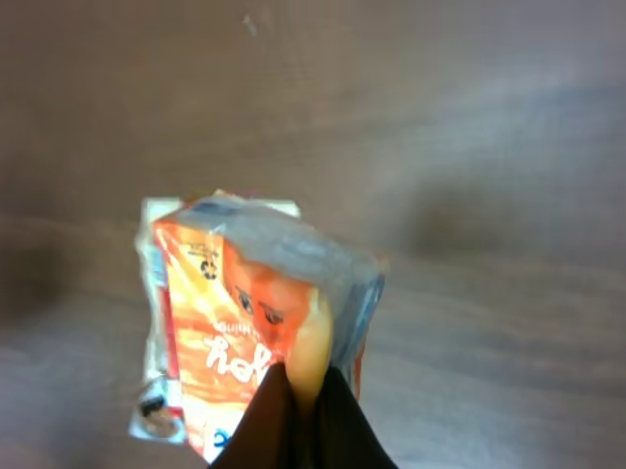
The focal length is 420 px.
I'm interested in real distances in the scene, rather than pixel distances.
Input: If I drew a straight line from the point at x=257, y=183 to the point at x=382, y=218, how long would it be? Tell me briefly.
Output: 0.110 m
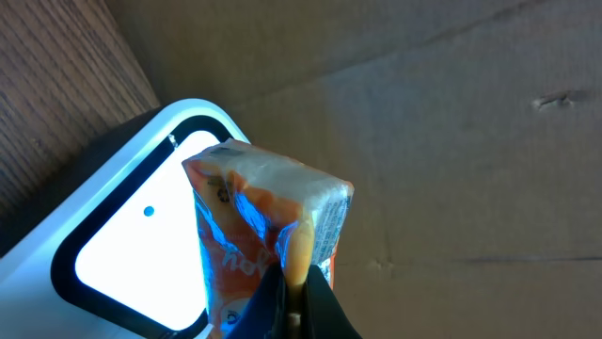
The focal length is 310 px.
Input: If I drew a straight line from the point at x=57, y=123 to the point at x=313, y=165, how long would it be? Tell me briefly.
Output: 0.147 m
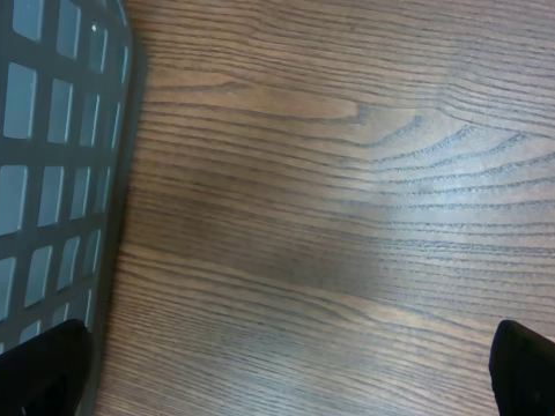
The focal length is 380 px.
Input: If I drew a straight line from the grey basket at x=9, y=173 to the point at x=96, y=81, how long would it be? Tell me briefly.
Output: 0.067 m
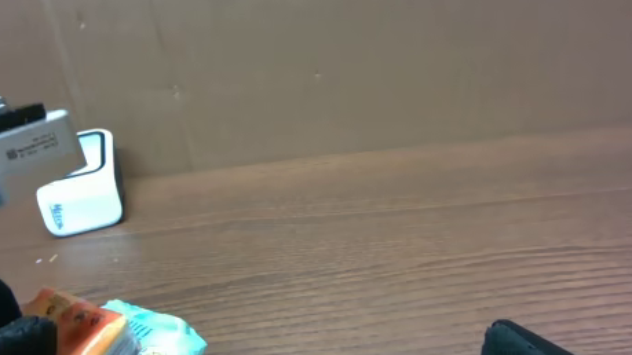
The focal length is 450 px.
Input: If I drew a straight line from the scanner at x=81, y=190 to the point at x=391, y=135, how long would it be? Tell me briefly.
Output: 0.405 m
